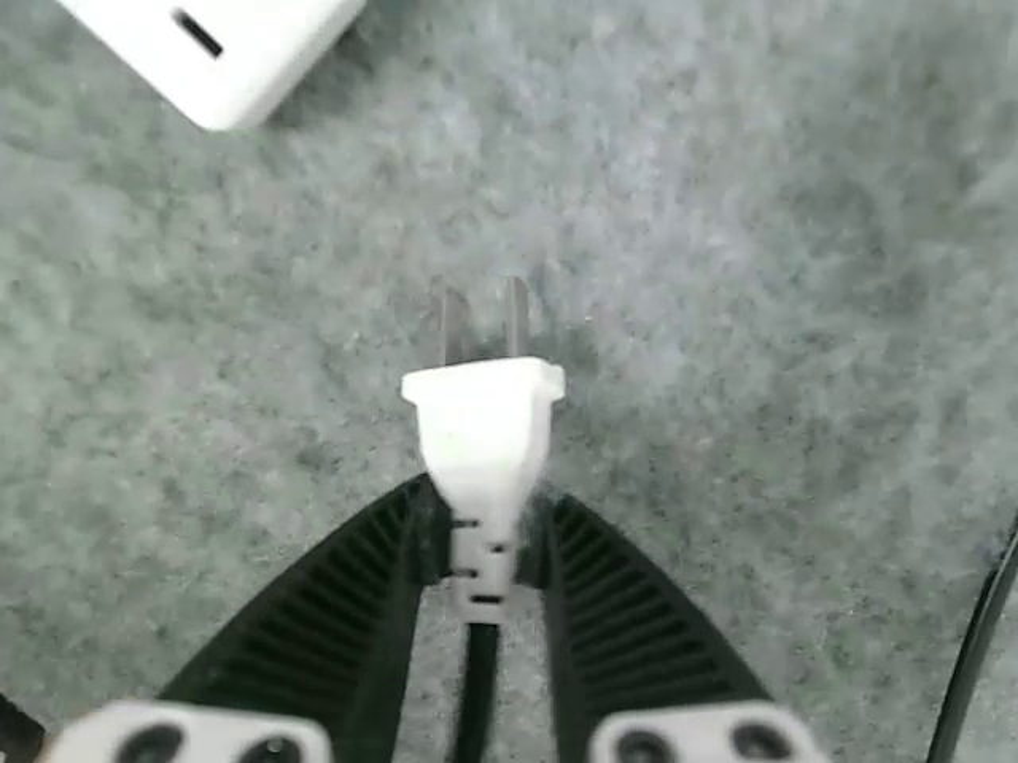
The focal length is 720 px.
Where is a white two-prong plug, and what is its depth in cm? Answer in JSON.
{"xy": [481, 417], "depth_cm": 11.7}
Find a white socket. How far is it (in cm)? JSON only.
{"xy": [225, 48], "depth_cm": 9.9}
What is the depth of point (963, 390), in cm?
14.3
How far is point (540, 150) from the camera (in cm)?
11.8
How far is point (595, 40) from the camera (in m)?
0.11
